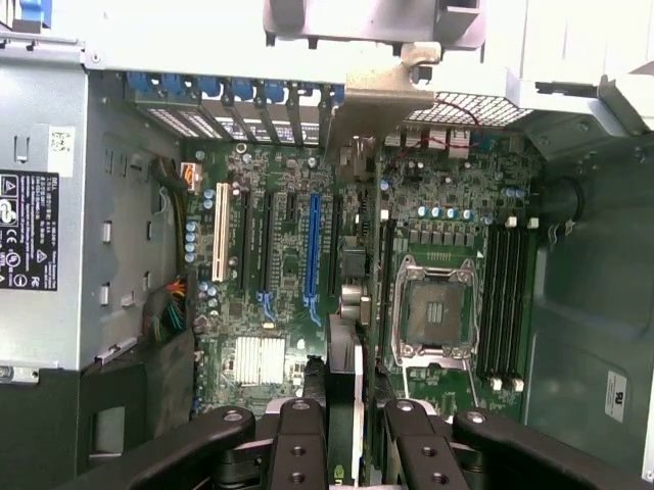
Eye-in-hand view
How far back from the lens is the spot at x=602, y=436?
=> About 11 inches
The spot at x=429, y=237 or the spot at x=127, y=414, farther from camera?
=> The spot at x=429, y=237
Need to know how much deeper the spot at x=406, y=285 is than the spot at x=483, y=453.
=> About 11 inches
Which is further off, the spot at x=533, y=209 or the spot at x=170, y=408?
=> The spot at x=533, y=209
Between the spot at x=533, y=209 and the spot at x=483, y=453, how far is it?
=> About 13 inches
